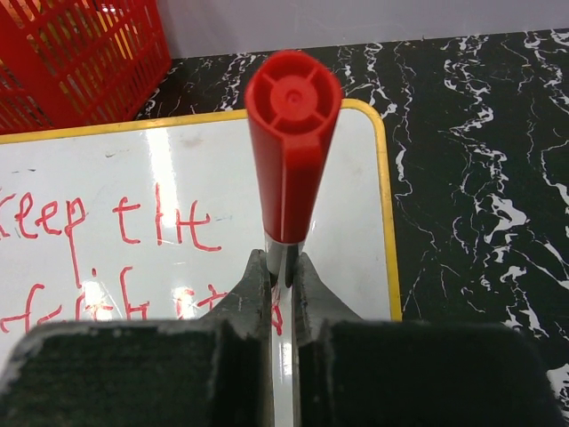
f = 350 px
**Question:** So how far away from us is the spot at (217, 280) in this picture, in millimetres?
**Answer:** about 200 millimetres

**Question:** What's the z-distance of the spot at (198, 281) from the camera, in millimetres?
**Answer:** about 202 millimetres

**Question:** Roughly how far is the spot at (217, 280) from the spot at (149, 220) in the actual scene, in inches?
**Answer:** about 2.2 inches

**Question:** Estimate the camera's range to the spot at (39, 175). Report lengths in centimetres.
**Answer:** about 22.3 centimetres

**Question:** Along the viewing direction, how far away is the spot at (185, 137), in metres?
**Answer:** about 0.210 metres

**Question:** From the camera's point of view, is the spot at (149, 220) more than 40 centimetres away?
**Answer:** no

